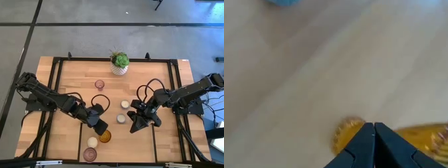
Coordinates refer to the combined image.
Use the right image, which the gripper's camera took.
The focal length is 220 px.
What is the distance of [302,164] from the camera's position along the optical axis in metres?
0.16

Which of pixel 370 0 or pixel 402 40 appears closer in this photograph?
pixel 370 0

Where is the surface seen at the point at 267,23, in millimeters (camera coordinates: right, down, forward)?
(-85, -76, 281)

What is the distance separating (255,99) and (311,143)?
146mm

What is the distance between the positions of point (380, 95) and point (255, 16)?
0.600ft

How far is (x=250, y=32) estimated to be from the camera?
0.889 ft

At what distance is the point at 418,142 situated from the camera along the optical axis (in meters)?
0.13

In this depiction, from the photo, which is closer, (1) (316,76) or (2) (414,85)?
(1) (316,76)

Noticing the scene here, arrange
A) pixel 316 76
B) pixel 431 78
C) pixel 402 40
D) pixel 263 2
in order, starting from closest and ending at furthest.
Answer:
1. pixel 316 76
2. pixel 402 40
3. pixel 431 78
4. pixel 263 2

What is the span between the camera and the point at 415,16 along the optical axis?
214mm

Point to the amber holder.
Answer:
(437, 146)

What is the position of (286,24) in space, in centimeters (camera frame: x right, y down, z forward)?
(-6.5, -7.9, 29.4)

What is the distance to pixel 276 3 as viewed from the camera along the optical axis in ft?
0.87

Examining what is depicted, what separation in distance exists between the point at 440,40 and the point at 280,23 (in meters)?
0.20

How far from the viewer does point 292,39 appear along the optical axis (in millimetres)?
300

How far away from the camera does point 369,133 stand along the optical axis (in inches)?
3.45

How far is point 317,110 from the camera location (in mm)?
162

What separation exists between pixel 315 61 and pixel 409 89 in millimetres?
112
